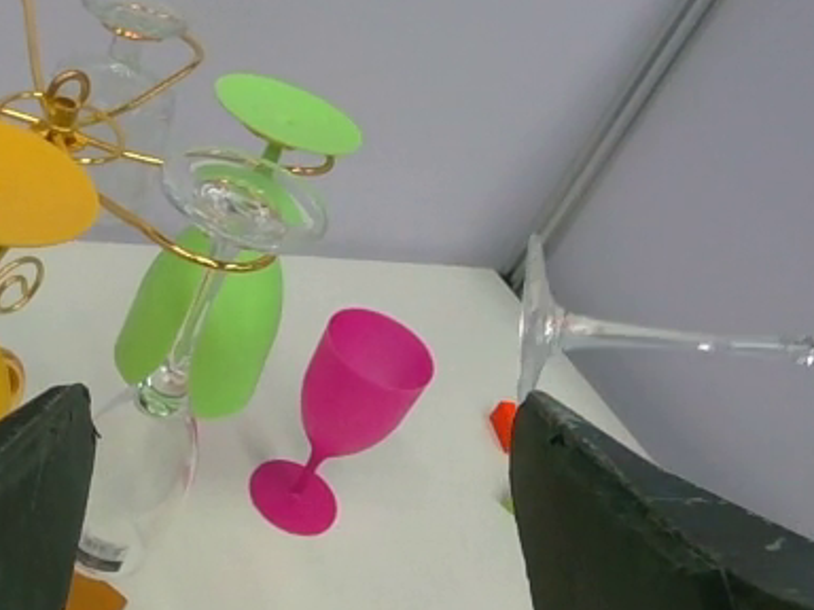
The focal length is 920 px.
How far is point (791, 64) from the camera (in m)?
0.927
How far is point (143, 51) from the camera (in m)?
0.485
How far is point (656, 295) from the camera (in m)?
1.054
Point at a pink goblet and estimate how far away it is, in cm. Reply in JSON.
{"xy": [287, 490], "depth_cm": 73.1}
